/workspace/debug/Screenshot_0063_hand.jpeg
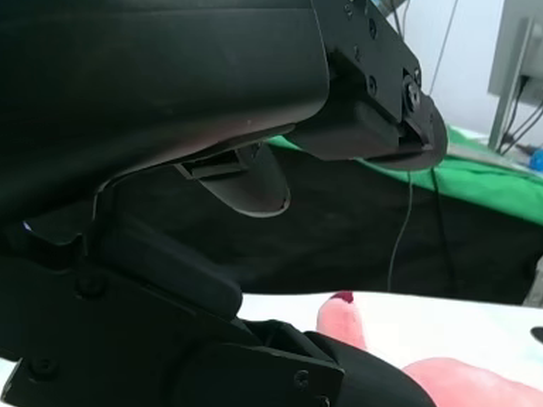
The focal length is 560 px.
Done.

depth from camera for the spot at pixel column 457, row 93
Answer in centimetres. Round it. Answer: 216 centimeters
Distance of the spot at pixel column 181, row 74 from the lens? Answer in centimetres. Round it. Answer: 7 centimeters
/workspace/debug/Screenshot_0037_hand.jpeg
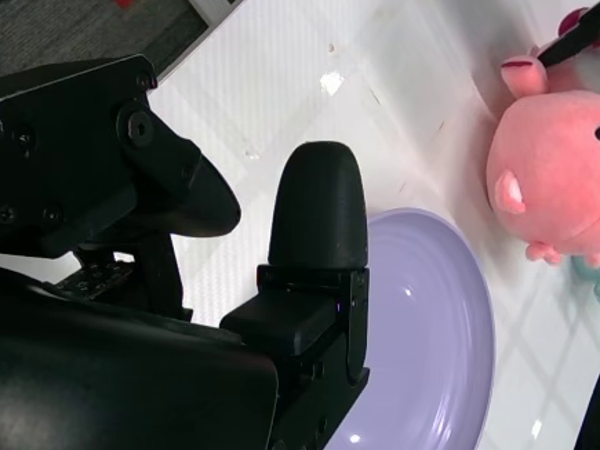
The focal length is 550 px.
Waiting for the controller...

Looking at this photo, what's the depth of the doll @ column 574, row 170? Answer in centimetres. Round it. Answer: 35 centimeters
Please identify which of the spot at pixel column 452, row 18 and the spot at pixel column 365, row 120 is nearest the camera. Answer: the spot at pixel column 365, row 120
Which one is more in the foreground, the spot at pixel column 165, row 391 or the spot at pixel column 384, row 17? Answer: the spot at pixel column 165, row 391
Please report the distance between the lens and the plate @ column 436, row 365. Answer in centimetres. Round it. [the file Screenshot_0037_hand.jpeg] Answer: 39 centimeters
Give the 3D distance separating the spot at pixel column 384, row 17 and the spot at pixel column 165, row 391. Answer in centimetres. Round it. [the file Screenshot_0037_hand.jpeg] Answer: 33 centimeters
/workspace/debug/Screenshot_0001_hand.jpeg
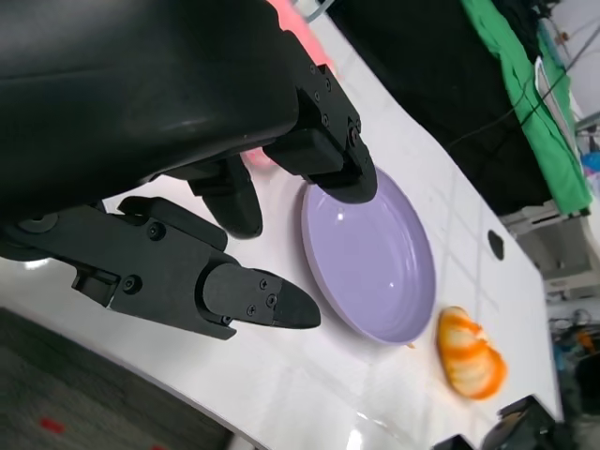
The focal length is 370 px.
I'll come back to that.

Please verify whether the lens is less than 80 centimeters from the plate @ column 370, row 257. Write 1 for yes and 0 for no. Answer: 1
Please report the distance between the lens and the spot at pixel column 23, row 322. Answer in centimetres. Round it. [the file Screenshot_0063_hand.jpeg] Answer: 8 centimeters
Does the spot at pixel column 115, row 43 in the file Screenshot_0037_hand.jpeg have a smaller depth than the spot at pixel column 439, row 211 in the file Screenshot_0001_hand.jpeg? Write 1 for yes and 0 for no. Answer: 0
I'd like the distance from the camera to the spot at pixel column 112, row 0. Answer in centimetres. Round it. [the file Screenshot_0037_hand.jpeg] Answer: 95 centimeters
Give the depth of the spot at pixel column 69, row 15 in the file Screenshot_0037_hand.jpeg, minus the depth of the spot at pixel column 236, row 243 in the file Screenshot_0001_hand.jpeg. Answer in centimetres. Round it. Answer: 62 centimeters
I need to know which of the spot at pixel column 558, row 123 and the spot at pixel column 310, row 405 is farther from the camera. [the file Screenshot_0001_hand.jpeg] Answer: the spot at pixel column 558, row 123
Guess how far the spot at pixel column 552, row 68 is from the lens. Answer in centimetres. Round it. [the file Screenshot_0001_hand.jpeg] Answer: 119 centimeters
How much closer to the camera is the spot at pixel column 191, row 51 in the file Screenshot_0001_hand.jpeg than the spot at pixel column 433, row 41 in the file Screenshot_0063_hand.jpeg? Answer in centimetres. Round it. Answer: 203 centimeters
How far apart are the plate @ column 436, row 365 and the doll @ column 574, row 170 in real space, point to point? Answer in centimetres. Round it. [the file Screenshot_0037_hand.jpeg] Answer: 16 centimeters
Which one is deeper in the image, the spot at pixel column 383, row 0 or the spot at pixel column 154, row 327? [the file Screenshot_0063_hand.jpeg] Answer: the spot at pixel column 383, row 0
